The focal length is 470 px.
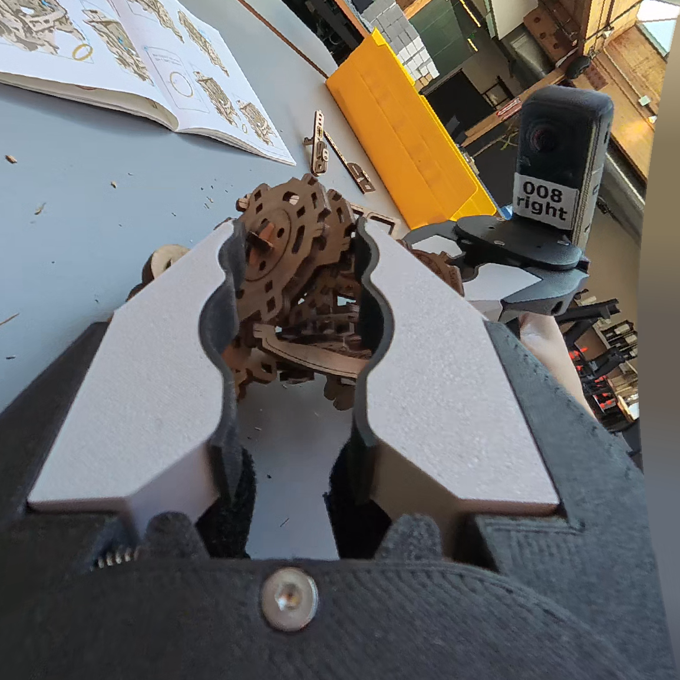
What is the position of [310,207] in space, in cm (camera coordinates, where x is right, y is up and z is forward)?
(-0.9, 4.0, 13.3)

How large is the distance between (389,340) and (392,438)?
0.02 m

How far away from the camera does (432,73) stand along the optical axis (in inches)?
134.24

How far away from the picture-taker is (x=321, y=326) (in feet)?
0.49

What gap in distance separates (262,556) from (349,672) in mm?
126

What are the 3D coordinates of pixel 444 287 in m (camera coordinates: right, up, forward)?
(0.022, 0.013, 0.105)

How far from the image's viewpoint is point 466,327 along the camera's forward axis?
95mm

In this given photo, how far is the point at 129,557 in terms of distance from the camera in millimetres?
70

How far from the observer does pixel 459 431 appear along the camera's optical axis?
0.252 feet

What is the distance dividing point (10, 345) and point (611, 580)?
134 millimetres

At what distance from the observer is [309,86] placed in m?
0.56

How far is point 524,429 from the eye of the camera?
7.8 centimetres

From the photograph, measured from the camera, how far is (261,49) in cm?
45.8

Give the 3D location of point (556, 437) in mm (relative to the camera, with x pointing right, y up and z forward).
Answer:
(32, -13, 77)

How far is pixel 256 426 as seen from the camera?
0.632 ft
